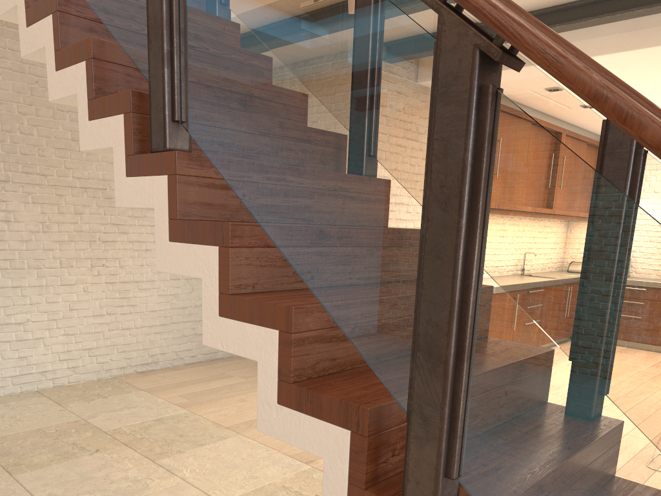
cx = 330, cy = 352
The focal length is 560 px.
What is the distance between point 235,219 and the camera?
1.78 meters

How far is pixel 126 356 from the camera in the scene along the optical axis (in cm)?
537

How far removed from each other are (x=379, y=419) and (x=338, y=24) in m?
0.85

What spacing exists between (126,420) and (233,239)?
3112 mm

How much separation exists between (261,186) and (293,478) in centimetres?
227

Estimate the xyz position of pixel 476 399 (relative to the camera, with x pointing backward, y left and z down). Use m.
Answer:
(-1.09, -0.28, 0.09)

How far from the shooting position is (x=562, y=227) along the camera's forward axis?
93 centimetres

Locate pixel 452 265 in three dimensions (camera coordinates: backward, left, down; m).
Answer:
(-1.04, -0.23, -0.16)

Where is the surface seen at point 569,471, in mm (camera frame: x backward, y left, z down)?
(-980, -415, 207)

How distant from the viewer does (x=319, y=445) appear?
1342 millimetres

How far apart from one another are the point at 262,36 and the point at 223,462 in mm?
2689

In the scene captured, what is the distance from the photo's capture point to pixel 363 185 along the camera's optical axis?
1.21 metres

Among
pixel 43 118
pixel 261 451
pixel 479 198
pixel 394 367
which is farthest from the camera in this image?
pixel 43 118

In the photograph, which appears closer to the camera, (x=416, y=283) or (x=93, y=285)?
(x=416, y=283)

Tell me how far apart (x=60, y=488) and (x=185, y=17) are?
101 inches

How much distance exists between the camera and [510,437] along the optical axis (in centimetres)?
105

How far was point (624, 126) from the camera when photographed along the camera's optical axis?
0.81 m

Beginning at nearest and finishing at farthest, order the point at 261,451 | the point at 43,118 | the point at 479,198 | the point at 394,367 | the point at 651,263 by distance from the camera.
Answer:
the point at 651,263 < the point at 479,198 < the point at 394,367 < the point at 261,451 < the point at 43,118

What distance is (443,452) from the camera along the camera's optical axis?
112 cm

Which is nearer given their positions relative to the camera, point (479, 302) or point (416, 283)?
point (479, 302)

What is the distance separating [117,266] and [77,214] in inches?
22.0

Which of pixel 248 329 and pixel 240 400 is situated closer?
pixel 248 329

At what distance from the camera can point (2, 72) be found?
4225mm
